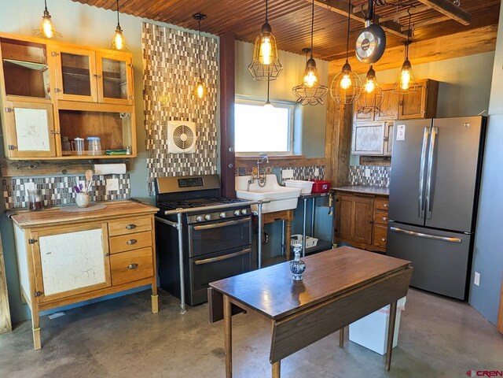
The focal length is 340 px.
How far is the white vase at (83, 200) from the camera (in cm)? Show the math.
Edge pixels: (83, 192), (83, 207)
Real span ≈ 13.1 cm
Apparent span = 207 - 192 = 15 px
Depth = focal length · real span / apparent span = 340 · 13.1 / 15 = 296.9 cm
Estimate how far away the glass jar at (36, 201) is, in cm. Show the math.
Edge pixels: (35, 188), (35, 210)
Real span ≈ 17.7 cm
Apparent span = 210 - 188 = 22 px
Depth = focal length · real span / apparent span = 340 · 17.7 / 22 = 273.5 cm
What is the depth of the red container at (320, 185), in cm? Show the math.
Edge pixels: (312, 186), (330, 186)
Real span ≈ 25.3 cm
Apparent span = 330 - 312 = 18 px
Depth = focal length · real span / apparent span = 340 · 25.3 / 18 = 477.9 cm
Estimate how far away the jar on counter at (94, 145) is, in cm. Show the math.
Edge pixels: (94, 136), (94, 155)
Real span ≈ 16.7 cm
Apparent span = 155 - 136 = 19 px
Depth = focal length · real span / apparent span = 340 · 16.7 / 19 = 298.8 cm
